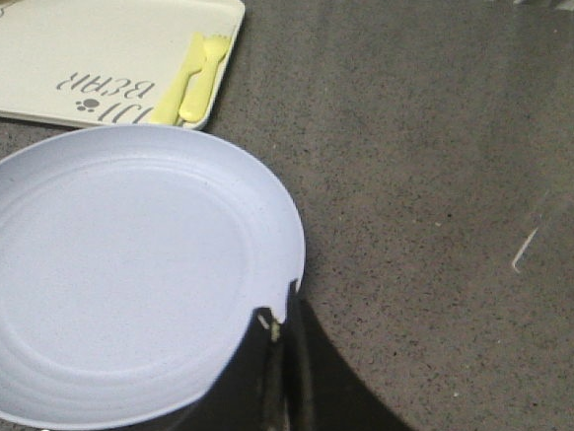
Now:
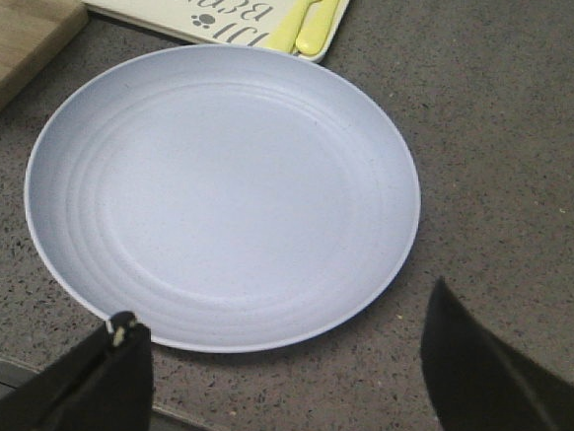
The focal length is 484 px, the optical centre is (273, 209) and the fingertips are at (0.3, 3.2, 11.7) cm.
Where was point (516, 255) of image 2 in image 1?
[403, 272]
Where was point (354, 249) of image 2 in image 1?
[253, 295]
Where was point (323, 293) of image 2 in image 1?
[228, 344]
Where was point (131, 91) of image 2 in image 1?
[17, 184]
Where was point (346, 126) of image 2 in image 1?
[234, 182]
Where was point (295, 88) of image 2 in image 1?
[182, 155]
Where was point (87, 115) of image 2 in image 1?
out of view
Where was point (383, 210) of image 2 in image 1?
[275, 254]
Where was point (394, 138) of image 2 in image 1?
[275, 186]
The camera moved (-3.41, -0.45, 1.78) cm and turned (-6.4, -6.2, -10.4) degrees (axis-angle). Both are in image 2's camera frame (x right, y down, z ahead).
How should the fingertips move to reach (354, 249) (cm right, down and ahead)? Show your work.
In image 1: (253, 295)
Lens distortion: small
Corrected for the turn = (253, 295) rotated by (6.4, 6.2, 10.4) degrees = (295, 240)
Parallax in x = 295 - 354 = -59 px
Pixels from centre = 295 - 273 = 22 px
Depth = (focal length * move right - pixels from centre * move ahead) / parallax = (484 * (-3.41) - 22 * 1.78) / (-59) = (-1650.44 - 39.16) / (-59) = -1689.6 / (-59) = 28.6 cm
Right of the camera = (x - centre x) * depth / focal length = (354 - 273) * 28.6 / 484 = 4.8 cm
Down from the camera = (y - centre y) * depth / focal length = (249 - 209) * 28.6 / 484 = 2.4 cm
From the fingertips = (right, down, depth) - fingertips = (4.8, 2.4, 28.6) - (0.3, 3.2, 11.7) = (4.5, -0.8, 16.9) cm
If I closed now, would that point be between the fingertips? no
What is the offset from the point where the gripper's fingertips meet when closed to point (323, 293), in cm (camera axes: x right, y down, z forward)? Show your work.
In image 1: (228, 344)
Lens distortion: small
Corrected for the turn = (228, 344) rotated by (6.4, 6.2, 10.4) degrees = (263, 282)
Parallax in x = 263 - 323 = -60 px
Pixels from centre = 263 - 273 = -10 px
Depth = (focal length * move right - pixels from centre * move ahead) / parallax = (484 * (-3.41) - (-10) * 1.78) / (-60) = (-1650.44 - (-17.8)) / (-60) = -1632.64 / (-60) = 27.2 cm
Right of the camera = (x - centre x) * depth / focal length = (323 - 273) * 27.2 / 484 = 2.8 cm
Down from the camera = (y - centre y) * depth / focal length = (293 - 209) * 27.2 / 484 = 4.7 cm
From the fingertips = (right, down, depth) - fingertips = (2.8, 4.7, 27.2) - (0.3, 3.2, 11.7) = (2.5, 1.5, 15.5) cm
If I closed now, would that point be between the fingertips? no
